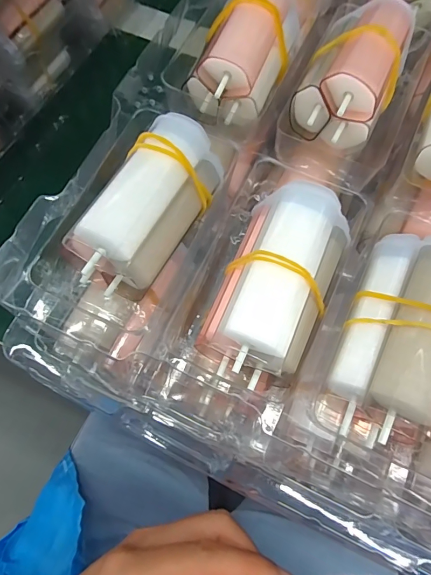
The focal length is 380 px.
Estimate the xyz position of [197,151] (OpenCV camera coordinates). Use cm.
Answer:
(-0.7, -5.1, 14.5)

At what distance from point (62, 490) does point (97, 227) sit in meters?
0.332

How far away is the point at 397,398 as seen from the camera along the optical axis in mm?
108

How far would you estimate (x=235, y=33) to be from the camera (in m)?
0.159

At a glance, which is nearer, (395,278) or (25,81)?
(395,278)

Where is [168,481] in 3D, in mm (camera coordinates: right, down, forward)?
(-48, 199, 380)

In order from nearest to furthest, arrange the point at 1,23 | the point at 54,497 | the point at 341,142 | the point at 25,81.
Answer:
the point at 341,142 → the point at 1,23 → the point at 25,81 → the point at 54,497

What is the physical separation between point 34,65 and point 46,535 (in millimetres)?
397

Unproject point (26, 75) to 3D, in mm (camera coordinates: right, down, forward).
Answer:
(-144, -161, 293)

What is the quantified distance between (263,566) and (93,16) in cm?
40.7

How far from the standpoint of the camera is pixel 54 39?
307 millimetres

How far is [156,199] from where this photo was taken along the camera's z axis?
13.7 centimetres

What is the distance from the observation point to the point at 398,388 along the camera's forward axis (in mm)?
109

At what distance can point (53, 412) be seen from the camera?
33.87 inches

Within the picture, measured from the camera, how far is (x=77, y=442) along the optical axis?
406mm

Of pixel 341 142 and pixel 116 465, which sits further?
pixel 116 465

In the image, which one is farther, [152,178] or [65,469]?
[65,469]

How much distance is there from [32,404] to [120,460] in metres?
0.584

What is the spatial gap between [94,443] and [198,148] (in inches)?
13.87

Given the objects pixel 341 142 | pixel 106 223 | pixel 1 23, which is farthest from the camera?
pixel 1 23

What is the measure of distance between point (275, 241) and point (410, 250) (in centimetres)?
4.8

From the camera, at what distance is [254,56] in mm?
159

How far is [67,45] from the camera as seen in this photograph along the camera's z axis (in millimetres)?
319
